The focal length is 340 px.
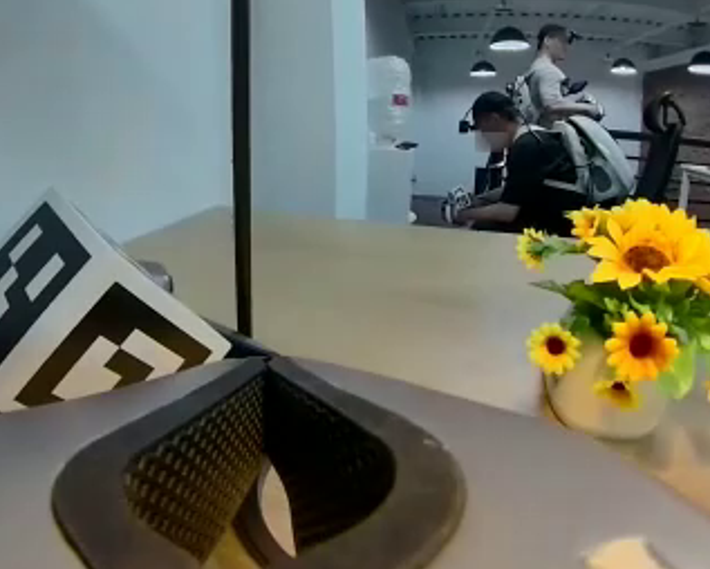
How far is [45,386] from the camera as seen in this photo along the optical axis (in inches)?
2.93

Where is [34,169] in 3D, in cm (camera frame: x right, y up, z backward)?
(-46.2, 14.4, -32.8)

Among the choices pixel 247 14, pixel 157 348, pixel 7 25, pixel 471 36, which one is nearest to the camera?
pixel 157 348

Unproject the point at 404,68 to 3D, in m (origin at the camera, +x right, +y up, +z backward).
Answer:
(0.303, 1.070, -1.514)

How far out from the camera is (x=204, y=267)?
482 mm

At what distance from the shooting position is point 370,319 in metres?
0.40

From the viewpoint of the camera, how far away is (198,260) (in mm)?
502

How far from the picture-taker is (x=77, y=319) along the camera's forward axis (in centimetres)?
7.8

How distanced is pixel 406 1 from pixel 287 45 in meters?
4.26

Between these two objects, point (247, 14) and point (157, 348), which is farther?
point (247, 14)

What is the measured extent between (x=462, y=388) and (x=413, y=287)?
0.19 meters

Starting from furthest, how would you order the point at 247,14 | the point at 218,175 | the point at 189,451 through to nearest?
the point at 218,175, the point at 247,14, the point at 189,451

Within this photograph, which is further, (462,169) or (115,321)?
(462,169)

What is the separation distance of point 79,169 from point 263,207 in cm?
69.1

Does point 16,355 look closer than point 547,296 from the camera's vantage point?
Yes

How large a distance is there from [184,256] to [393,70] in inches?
58.74

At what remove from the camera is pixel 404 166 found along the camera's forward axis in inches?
64.22

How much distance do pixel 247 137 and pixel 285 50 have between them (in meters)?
0.92

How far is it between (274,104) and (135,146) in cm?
54.6

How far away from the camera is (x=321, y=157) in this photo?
99.1 centimetres

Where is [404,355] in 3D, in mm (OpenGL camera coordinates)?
(48, -69, -345)

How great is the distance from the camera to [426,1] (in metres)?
3.59

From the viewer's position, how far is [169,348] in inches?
4.18
